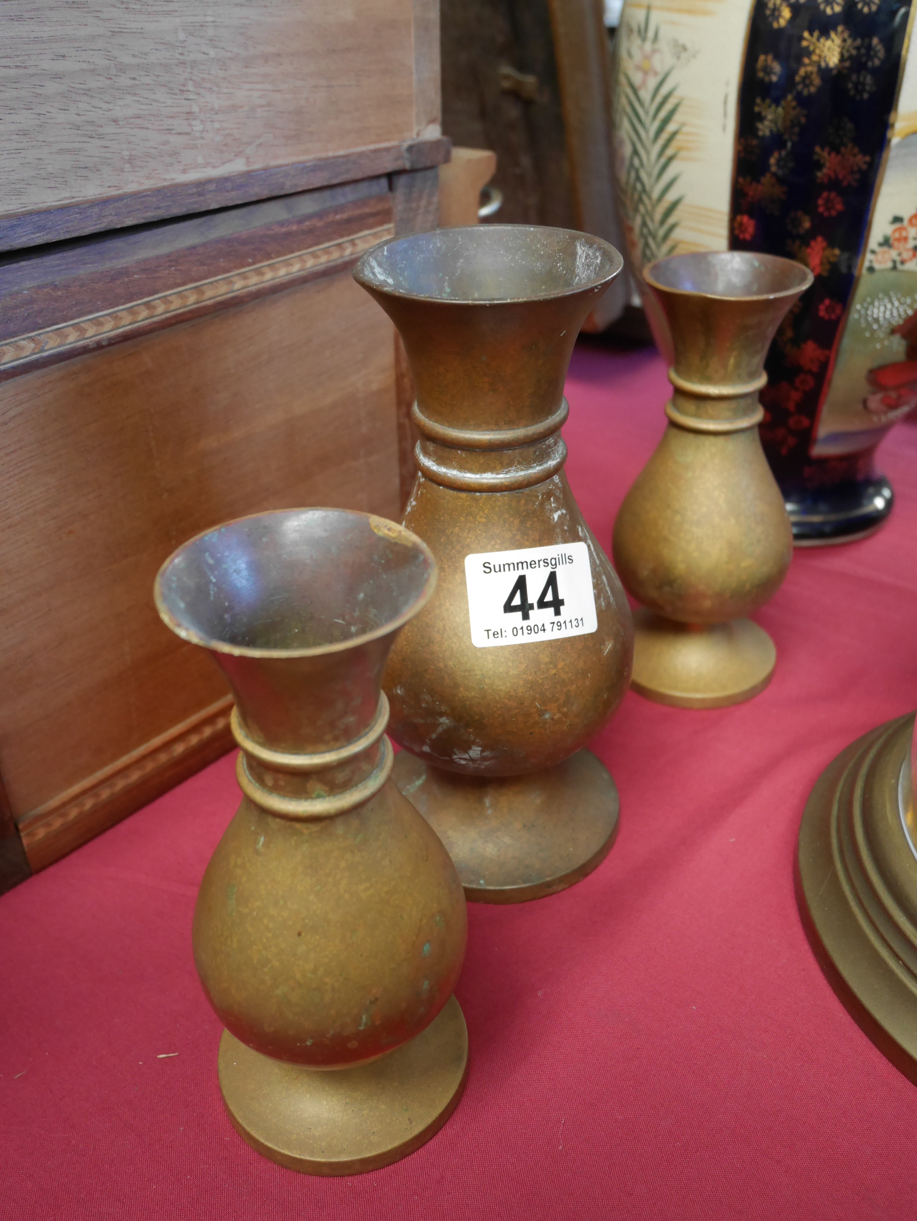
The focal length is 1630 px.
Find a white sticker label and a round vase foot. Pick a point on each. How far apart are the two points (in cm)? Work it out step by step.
White sticker label: pixel (530, 595), depth ≈ 54.2 cm
Round vase foot: pixel (346, 1102), depth ≈ 50.7 cm
Difference in the image plane ≈ 16.9 cm
Depth difference = 54.2 - 50.7 = 3.5 cm
Distance = √(difference in the image plane² + depth difference²) = √(16.9² + 3.5²) = 17.3 cm
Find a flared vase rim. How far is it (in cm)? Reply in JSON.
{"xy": [316, 648], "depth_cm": 41.9}
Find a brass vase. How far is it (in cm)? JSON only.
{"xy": [501, 558], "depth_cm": 53.8}
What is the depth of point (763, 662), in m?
0.721
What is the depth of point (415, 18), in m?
0.635
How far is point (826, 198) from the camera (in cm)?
70.3
